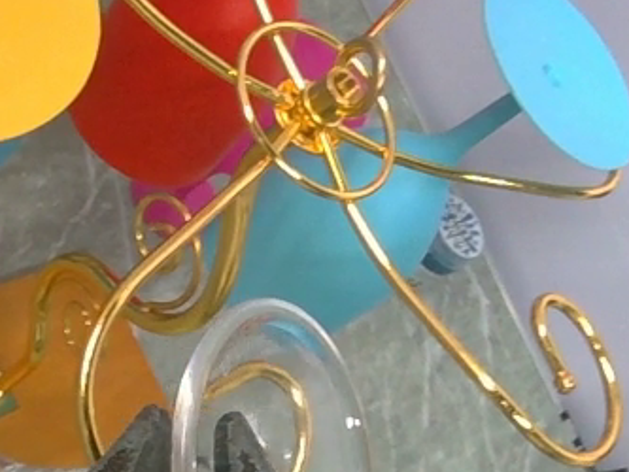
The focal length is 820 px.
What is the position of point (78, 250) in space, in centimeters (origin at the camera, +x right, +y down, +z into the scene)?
(-15.9, 1.0, 53.7)

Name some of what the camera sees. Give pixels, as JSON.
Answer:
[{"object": "gold curl", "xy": [95, 337]}]

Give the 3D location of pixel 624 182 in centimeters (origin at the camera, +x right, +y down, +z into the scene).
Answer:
(28.3, -4.7, 79.4)

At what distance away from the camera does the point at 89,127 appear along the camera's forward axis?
1.159 ft

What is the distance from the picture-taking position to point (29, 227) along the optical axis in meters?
0.521

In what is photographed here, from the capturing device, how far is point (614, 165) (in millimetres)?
278

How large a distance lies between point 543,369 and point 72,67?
0.745m

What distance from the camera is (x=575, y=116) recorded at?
280 millimetres

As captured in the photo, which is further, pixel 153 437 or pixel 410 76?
pixel 410 76

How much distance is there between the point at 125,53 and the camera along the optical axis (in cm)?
33.7

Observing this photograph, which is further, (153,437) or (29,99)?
(29,99)

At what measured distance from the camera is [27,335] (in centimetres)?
46.6

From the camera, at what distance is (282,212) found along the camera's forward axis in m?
0.341

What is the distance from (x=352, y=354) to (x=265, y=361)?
506mm

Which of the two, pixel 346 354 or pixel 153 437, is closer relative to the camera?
pixel 153 437

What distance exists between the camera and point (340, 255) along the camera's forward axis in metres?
0.332

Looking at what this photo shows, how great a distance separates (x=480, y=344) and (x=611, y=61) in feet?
1.645

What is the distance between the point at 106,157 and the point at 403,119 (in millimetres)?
536
